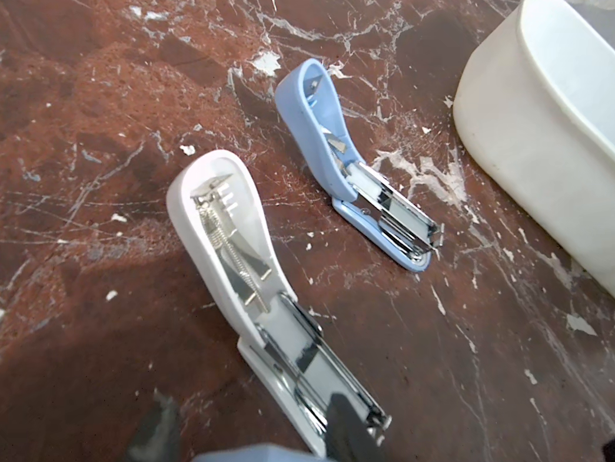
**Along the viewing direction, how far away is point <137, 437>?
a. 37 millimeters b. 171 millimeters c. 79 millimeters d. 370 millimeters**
c.

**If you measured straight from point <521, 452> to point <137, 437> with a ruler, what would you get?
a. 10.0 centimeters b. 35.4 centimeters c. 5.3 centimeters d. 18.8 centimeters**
d.

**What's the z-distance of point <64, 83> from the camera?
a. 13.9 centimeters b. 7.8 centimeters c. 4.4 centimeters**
a.

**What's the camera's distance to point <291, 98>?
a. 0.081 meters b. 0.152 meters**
b.

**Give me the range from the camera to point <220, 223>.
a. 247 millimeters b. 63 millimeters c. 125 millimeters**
c.

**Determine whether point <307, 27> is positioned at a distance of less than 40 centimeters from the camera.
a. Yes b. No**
a.

